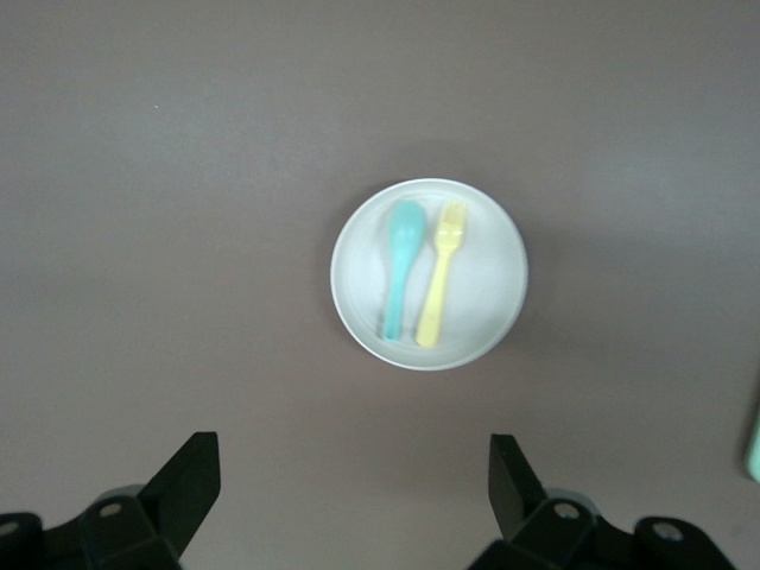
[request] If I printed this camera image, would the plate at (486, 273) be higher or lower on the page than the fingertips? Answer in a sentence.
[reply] The plate at (486, 273) is higher in the camera image.
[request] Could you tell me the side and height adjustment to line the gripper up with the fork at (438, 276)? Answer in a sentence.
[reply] Go 6.6 centimetres to the right and 4.9 centimetres up.
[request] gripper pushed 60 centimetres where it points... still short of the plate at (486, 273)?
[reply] no
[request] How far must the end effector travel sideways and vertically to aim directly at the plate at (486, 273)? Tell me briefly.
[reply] Just 11.6 centimetres to the right and 5.2 centimetres up.
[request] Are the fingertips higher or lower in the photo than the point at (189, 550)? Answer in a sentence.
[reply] The fingertips are higher in the photo.
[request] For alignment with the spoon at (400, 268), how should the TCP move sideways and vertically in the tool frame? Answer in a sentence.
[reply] The move is 2.7 centimetres to the right and 5.7 centimetres up.
